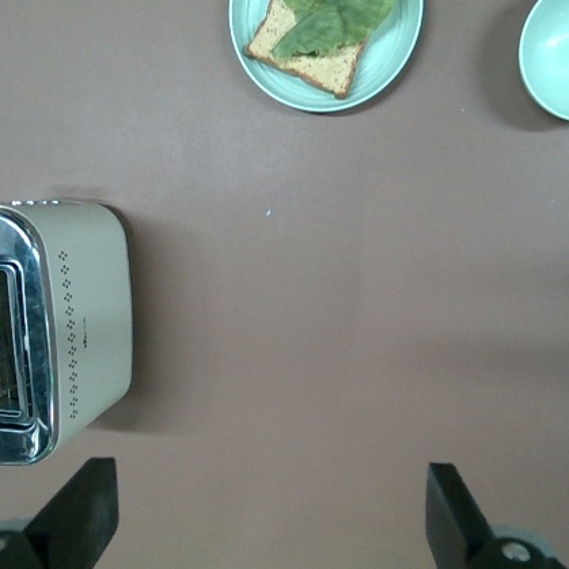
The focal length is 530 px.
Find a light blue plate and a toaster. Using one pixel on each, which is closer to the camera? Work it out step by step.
Light blue plate: at (390, 45), depth ≈ 53.9 cm
Toaster: at (37, 269), depth ≈ 45.8 cm
Compare the depths: 45.8 < 53.9
Answer: toaster
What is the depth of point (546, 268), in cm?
56.7
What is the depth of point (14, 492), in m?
0.72
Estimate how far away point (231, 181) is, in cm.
59.8
